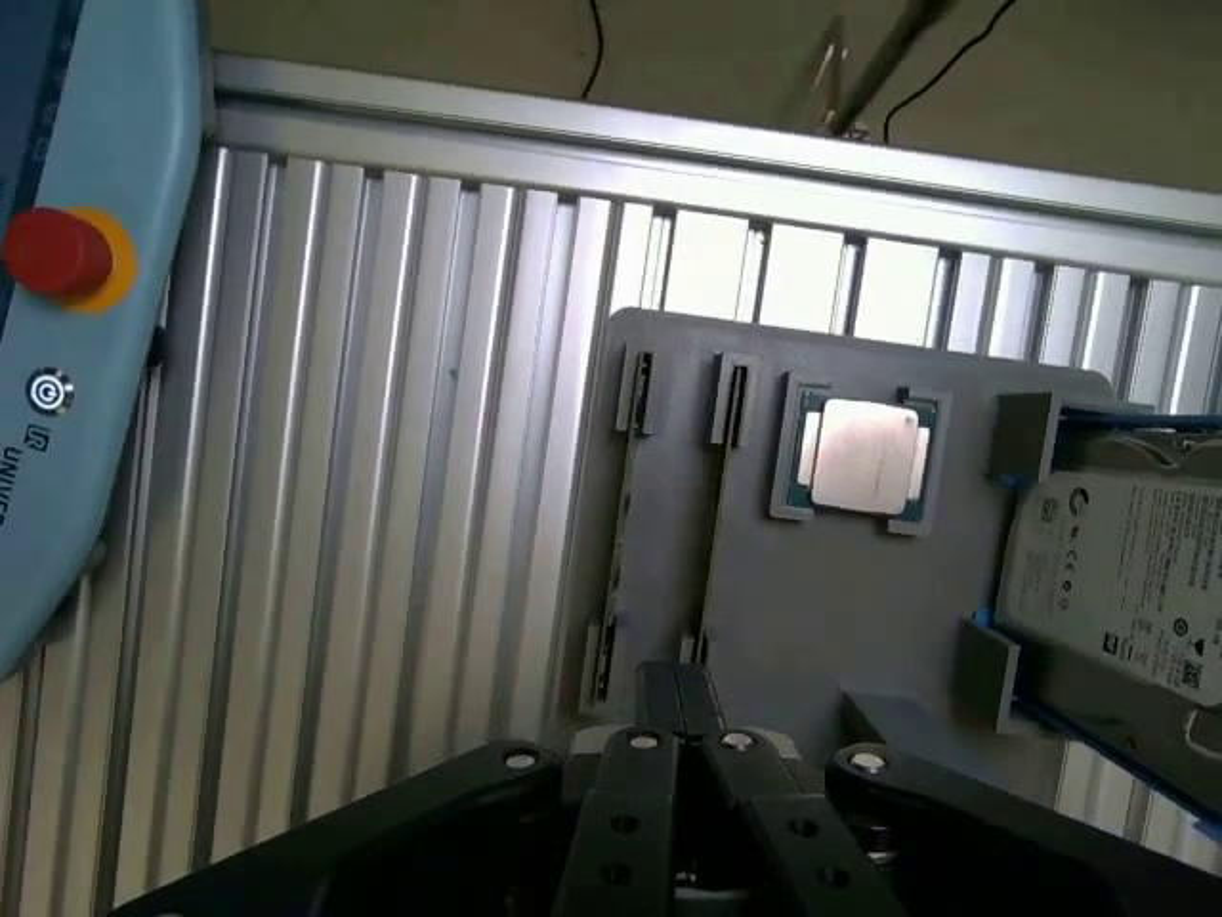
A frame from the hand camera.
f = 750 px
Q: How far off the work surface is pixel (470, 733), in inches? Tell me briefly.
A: It's 0.0 inches up.
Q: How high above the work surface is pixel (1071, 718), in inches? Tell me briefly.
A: Its height is 2.6 inches.
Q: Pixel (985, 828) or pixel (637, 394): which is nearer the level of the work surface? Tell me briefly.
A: Pixel (637, 394) is lower.
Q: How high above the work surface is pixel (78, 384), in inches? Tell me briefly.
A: It's 1.6 inches up.
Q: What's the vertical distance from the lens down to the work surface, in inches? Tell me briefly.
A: The camera is at 12.2 inches.
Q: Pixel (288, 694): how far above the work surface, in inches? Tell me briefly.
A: It's 0.0 inches up.
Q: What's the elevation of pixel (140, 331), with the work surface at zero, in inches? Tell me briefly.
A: Its height is 1.5 inches.
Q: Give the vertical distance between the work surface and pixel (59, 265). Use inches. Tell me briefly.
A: Its height is 2.3 inches.
